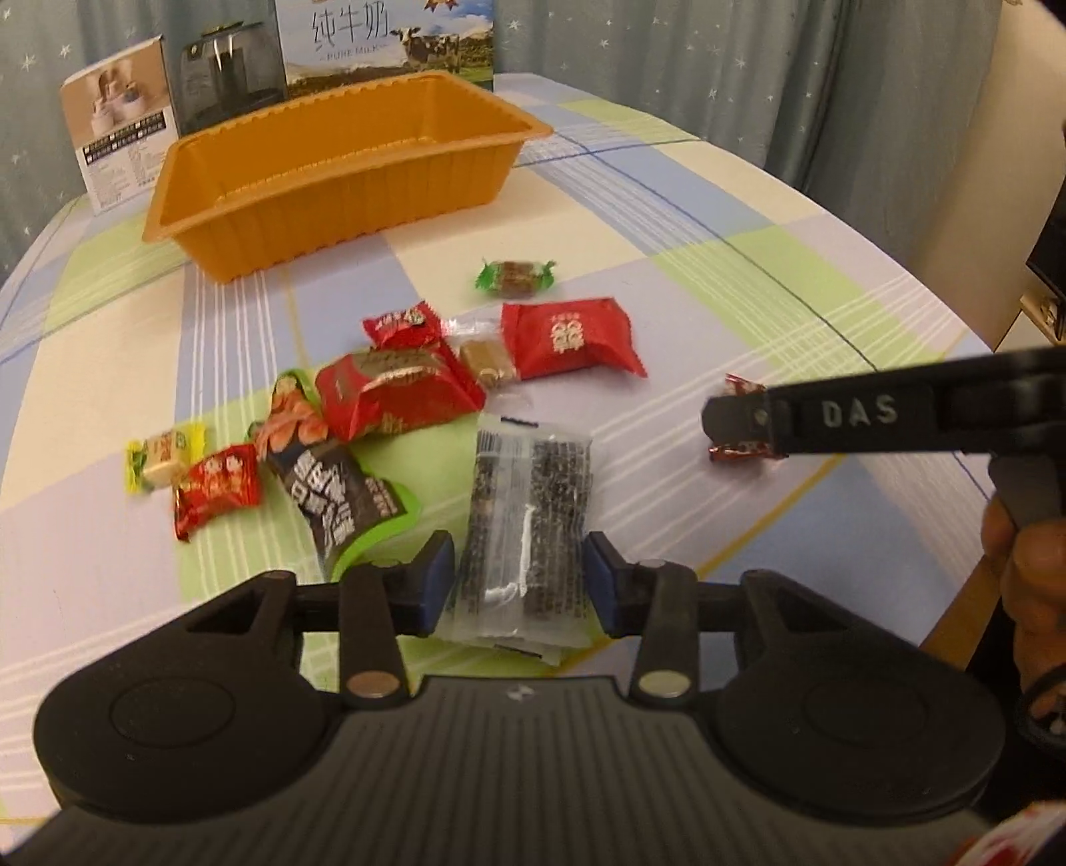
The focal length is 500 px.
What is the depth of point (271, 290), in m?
0.275
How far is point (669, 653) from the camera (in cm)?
6.8
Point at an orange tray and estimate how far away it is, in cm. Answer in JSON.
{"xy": [332, 194], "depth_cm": 26.1}
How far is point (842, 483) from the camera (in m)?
0.191
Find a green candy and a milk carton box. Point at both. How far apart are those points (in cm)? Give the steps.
Green candy: pixel (516, 276), depth ≈ 25.7 cm
Milk carton box: pixel (399, 40), depth ≈ 46.0 cm
Offset in the image plane ≈ 41.3 cm
Depth offset = 46.0 - 25.7 = 20.3 cm
Straight-line distance = sqrt(offset in the image plane^2 + depth offset^2) = sqrt(41.3^2 + 20.3^2) = 46.0 cm
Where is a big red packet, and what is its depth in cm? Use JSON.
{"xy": [572, 336], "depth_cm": 21.4}
